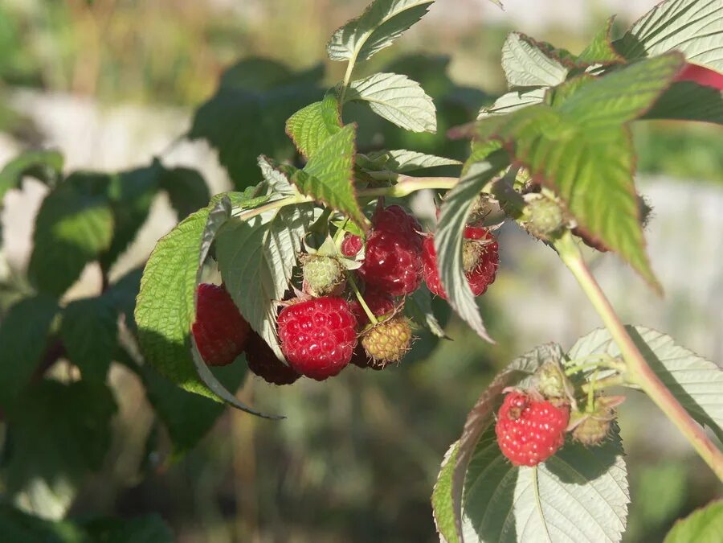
(1) From this photo, how wide is the dark red berry @ x=318, y=336, in cm? A rough figure will do.
Solution: Approximately 2 cm.
(2) Quick check: how far is the dark red berry @ x=318, y=336 from the unripe green raspberry @ x=388, y=341, in cm? A rough figure will do.
Solution: They're about 2 cm apart.
(3) Looking at this photo, is the red raspberry @ x=394, y=252 or the serrated leaf @ x=590, y=150 farther from where the picture was taken?
Solution: Farther: the red raspberry
(4) How long is it, the red raspberry @ x=394, y=252, in cm? A rough figure will do.
Solution: Estimated 2 cm.
